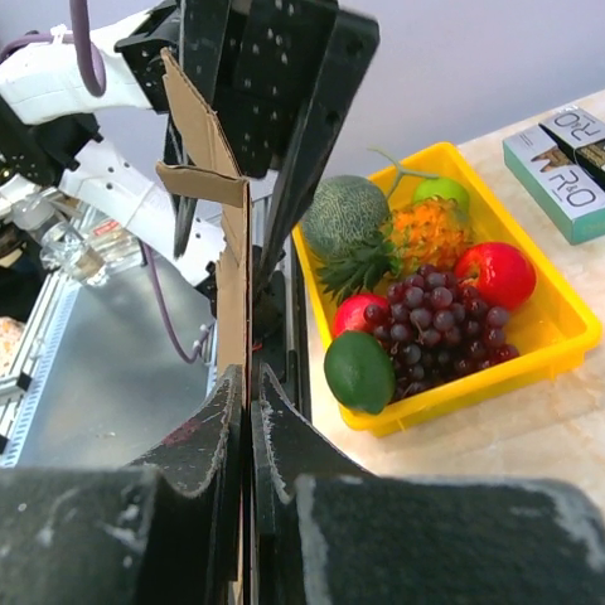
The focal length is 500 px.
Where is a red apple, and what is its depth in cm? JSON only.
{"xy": [495, 267], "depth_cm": 49.3}
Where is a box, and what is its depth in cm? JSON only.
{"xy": [571, 198], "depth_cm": 55.3}
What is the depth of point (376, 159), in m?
0.84
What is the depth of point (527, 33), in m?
0.69
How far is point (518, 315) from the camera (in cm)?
53.5
